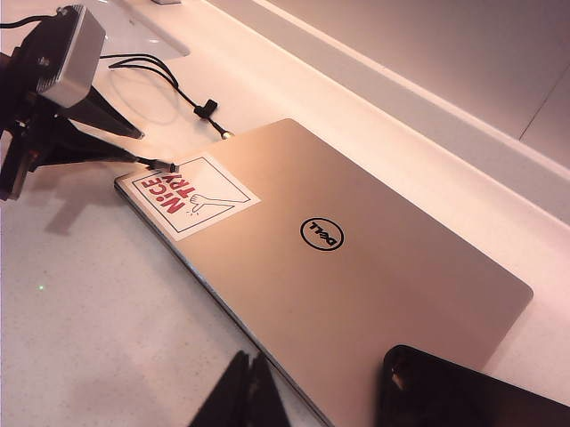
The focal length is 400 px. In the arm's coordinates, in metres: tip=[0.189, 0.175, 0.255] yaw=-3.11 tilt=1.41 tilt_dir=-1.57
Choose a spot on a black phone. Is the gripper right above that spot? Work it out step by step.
Black phone: at (463, 395)
Going straight down, the gripper lands: below the picture
Gap right in the picture ≈ 0.159 m
Gap up in the picture ≈ 0.079 m
Picture right, in the arm's axes = (cos(yaw), sin(yaw)) = (cos(-3.11), sin(-3.11)) = (-1.000, -0.032)
Picture up, in the arm's axes = (-sin(yaw), cos(yaw)) = (0.032, -1.000)
Move = gap right * picture right + gap up * picture up = 0.159 * (-1.000, -0.032) + 0.079 * (0.032, -1.000) = (-0.156, -0.084) m
Goal = tip + move = (0.189, 0.175) + (-0.156, -0.084) = (0.033, 0.091) m
Distance to move = sqrt((-0.156)^2 + (-0.084)^2) = 0.177 m
Lined up (within 0.02 m)? 0.177 >= 0.02, so no
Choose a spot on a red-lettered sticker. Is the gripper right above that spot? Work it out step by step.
Red-lettered sticker: at (191, 195)
Going straight down, the gripper lands: below the picture
Gap right in the picture ≈ -0.054 m
Gap up in the picture ≈ 0.241 m
Picture right, in the arm's axes = (cos(yaw), sin(yaw)) = (cos(-3.11), sin(-3.11)) = (-1.000, -0.032)
Picture up, in the arm's axes = (-sin(yaw), cos(yaw)) = (0.032, -1.000)
Move = gap right * picture right + gap up * picture up = -0.054 * (-1.000, -0.032) + 0.241 * (0.032, -1.000) = (0.062, -0.239) m
Goal = tip + move = (0.189, 0.175) + (0.062, -0.239) = (0.251, -0.064) m
Distance to move = sqrt(0.062^2 + (-0.239)^2) = 0.247 m
Lined up (within 0.02 m)? 0.247 >= 0.02, so no
